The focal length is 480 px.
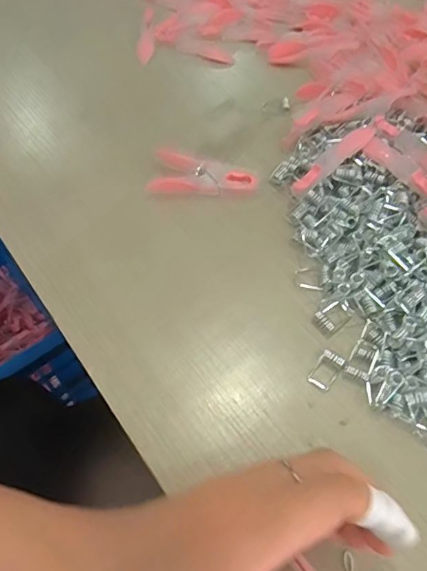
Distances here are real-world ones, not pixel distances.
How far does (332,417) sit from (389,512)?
0.246 feet

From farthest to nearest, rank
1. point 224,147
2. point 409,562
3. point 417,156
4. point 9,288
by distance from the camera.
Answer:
1. point 9,288
2. point 224,147
3. point 417,156
4. point 409,562

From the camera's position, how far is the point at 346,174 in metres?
0.341

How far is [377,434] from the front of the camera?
0.851 feet

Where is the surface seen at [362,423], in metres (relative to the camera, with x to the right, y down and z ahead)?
(0.081, 0.075, 0.262)

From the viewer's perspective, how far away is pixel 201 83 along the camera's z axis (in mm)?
413

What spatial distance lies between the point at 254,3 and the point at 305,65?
10.8 cm

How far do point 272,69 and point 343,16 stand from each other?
10.4 centimetres

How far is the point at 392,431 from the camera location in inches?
10.23

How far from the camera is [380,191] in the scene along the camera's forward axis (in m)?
0.333

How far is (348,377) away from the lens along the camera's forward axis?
0.905 feet

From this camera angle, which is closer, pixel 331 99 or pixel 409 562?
pixel 409 562

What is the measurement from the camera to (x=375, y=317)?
0.288 m

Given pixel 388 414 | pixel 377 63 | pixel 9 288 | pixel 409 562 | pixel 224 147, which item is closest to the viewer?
pixel 409 562

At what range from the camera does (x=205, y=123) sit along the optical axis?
1.269 feet

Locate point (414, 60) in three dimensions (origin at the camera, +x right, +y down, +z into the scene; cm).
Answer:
(17.3, -19.4, 41.3)

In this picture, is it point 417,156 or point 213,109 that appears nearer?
point 417,156

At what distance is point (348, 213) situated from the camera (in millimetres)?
327

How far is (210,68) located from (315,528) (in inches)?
15.01

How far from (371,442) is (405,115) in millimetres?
249

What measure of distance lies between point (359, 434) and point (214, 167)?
20.1cm

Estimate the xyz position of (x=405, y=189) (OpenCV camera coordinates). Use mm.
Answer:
(132, -66, 329)
